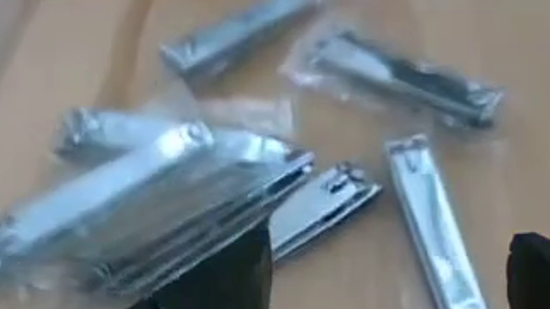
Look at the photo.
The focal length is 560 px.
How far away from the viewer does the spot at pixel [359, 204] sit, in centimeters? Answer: 17.7
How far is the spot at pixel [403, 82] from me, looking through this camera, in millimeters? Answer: 204
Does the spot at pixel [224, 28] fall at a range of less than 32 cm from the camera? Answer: yes
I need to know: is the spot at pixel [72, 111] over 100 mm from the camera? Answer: yes
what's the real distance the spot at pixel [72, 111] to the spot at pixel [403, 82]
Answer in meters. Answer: 0.120
